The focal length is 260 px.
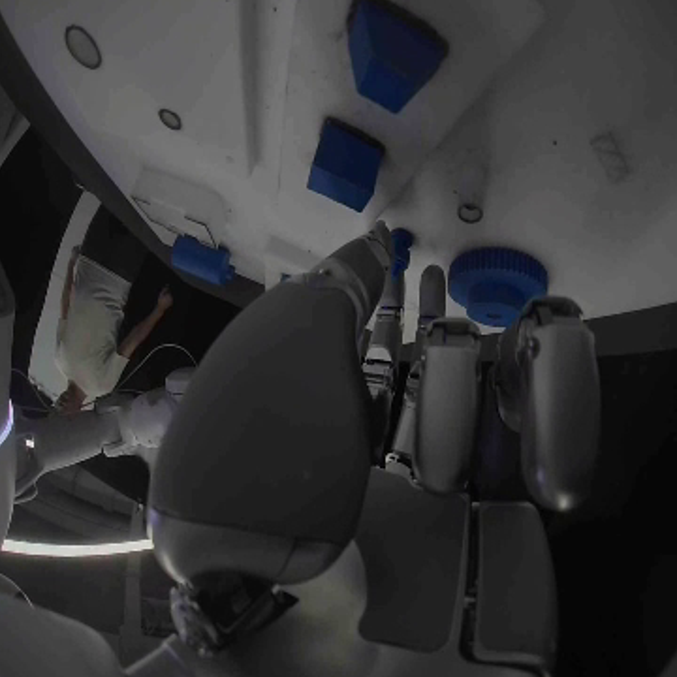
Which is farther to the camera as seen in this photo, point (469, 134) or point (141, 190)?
point (141, 190)

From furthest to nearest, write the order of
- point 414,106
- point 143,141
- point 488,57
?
point 143,141 → point 414,106 → point 488,57

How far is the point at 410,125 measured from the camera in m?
0.07

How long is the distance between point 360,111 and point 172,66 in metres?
0.07

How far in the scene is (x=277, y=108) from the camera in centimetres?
8.3

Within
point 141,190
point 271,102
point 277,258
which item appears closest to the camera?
point 271,102

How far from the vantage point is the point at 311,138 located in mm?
83

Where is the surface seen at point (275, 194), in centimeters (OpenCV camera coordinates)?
(-3.8, -6.9, 14.2)

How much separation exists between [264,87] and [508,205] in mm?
105

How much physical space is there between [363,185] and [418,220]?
0.190ft

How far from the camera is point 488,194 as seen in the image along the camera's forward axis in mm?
88

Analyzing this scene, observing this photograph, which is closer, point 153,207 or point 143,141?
point 143,141

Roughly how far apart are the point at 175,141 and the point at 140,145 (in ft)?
0.17

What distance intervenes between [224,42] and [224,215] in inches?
5.64

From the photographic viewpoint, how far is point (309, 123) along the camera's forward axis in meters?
0.08

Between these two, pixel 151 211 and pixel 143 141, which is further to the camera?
pixel 151 211

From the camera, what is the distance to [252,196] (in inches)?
6.00

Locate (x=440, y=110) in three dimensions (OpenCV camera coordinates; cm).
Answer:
(2.9, -5.0, 5.7)

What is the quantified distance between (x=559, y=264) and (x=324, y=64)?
0.433 feet

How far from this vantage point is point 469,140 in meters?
0.07

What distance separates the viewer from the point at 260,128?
9.5 centimetres

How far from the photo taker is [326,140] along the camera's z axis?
73 millimetres

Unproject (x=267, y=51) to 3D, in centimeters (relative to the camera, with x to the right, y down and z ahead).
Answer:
(-2.3, -7.4, 6.1)
